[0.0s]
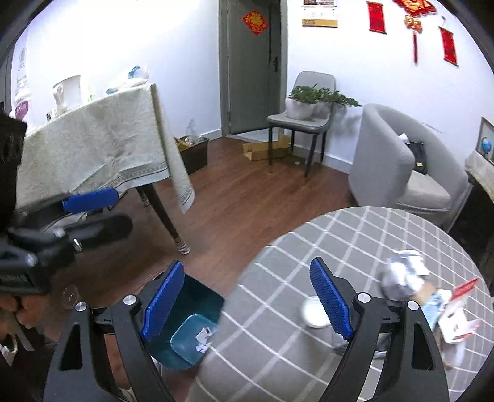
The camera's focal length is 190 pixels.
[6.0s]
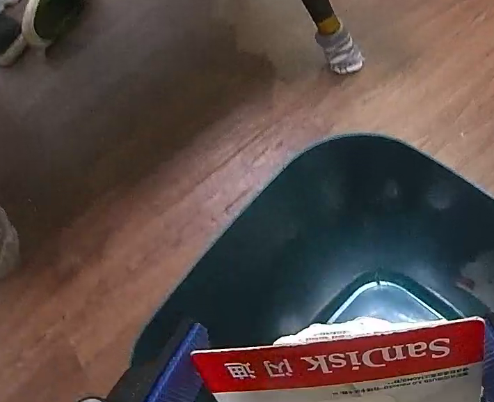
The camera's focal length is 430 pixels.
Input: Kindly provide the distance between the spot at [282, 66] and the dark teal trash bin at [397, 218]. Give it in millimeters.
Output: 405
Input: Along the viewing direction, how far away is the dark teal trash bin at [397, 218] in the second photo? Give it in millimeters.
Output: 315
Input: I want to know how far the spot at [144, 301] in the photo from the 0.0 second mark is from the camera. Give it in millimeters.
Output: 70
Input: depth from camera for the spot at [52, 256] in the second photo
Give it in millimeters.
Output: 673
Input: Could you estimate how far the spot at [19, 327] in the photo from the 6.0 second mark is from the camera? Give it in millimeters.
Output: 652
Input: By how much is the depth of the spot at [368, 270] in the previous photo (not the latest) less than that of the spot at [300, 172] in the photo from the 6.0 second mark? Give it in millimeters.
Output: 61
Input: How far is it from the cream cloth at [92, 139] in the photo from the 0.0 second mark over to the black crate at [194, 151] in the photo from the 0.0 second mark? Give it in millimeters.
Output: 1107
